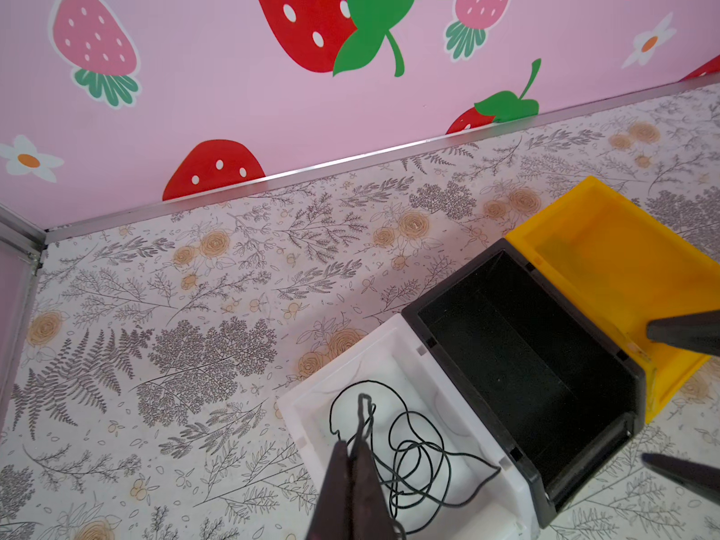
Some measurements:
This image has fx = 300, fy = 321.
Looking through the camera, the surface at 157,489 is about 10.6 in away.
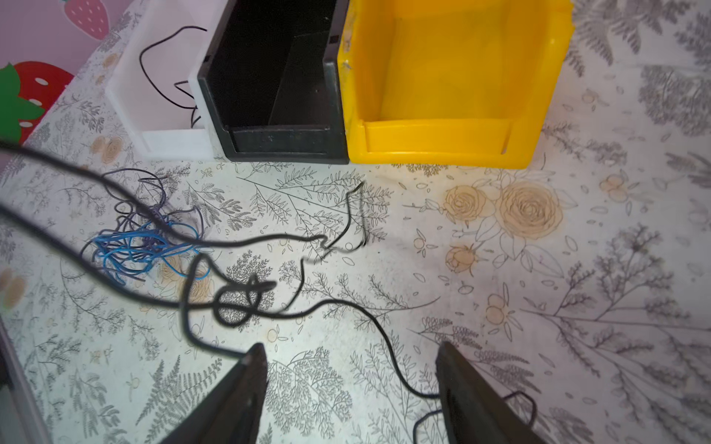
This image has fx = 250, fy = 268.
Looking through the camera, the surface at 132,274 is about 9.8 in away.
